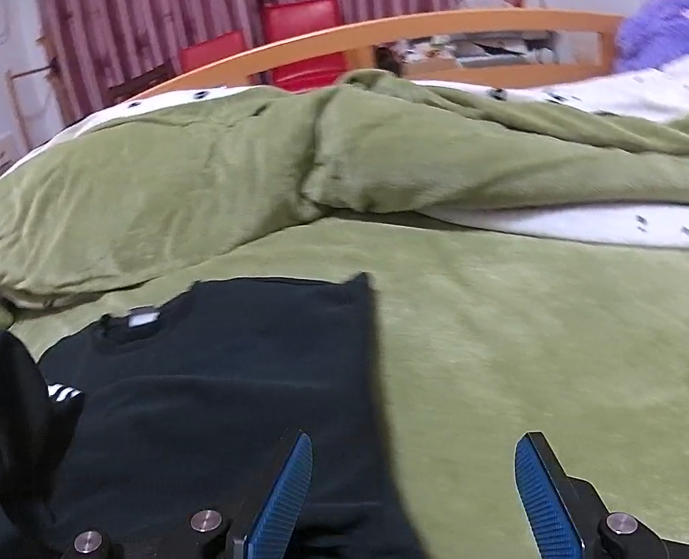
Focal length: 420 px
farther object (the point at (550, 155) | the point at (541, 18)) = point at (541, 18)
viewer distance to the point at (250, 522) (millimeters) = 74
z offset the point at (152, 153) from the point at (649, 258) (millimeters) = 306
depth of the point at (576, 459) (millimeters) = 207
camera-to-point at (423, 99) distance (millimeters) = 555
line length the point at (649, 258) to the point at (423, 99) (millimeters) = 368
